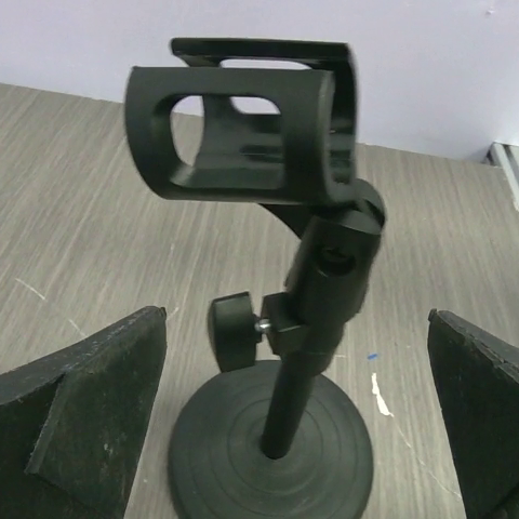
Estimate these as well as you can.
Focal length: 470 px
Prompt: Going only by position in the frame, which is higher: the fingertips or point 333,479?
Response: the fingertips

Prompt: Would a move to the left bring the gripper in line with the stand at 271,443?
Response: yes

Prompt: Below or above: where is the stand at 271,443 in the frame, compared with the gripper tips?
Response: below

